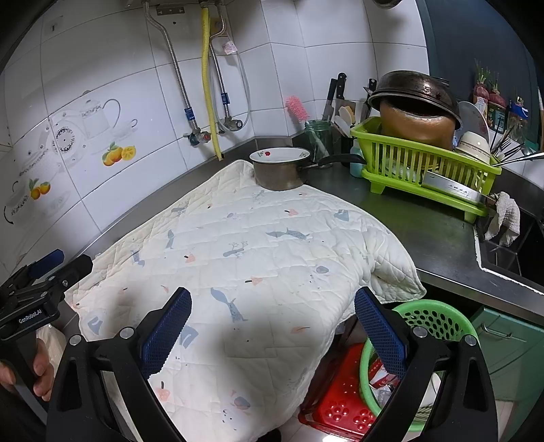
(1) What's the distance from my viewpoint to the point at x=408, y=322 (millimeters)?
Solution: It's about 364 mm away.
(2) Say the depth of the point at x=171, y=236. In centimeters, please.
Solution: Maybe 54.0 cm.
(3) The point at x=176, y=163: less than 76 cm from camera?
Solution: yep
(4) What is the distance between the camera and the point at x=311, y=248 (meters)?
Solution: 0.418 m or so.
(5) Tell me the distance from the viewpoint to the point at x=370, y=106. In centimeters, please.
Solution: It's roughly 62.4 cm from the lens.
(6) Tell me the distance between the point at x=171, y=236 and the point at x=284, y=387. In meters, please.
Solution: They're about 0.472 m apart.
